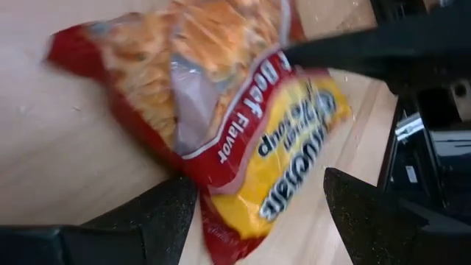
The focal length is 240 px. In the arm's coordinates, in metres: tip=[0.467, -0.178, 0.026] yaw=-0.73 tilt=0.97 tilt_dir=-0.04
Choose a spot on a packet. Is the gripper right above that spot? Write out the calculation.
Packet: at (234, 113)
Spot straight below the gripper: (254, 176)
Error right in the picture ≈ -0.013 m
Error up in the picture ≈ 0.028 m
Picture right, in the arm's axes = (cos(yaw), sin(yaw)) = (cos(-0.73), sin(-0.73)) = (0.745, -0.667)
Picture up, in the arm's axes = (-sin(yaw), cos(yaw)) = (0.667, 0.745)
Move = error right × picture right + error up × picture up = -0.013 × (0.745, -0.667) + 0.028 × (0.667, 0.745) = (0.009, 0.030) m
Goal = tip + move = (0.467, -0.178) + (0.009, 0.030) = (0.476, -0.148) m
Distance to move = √(0.009² + 0.030²) = 0.031 m
Lined up (within 0.02 m)? 0.031 ≥ 0.02, so no
